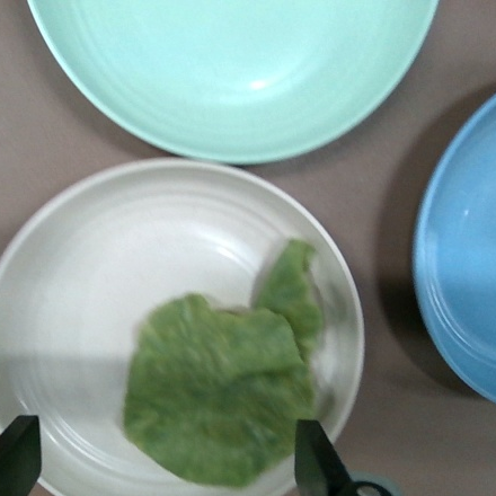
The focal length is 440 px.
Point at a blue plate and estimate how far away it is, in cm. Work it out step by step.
Location: (484, 230)
Endpoints: (483, 105), (483, 395)
Span in the image = 395 - 105 = 290 px
Physical span ~ 15.2 cm
Depth = focal length * physical span / span in the image = 440 * 15.2 / 290 = 23.1 cm
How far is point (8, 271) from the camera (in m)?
0.210
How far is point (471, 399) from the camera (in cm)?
26.9
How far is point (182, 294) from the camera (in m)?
0.239
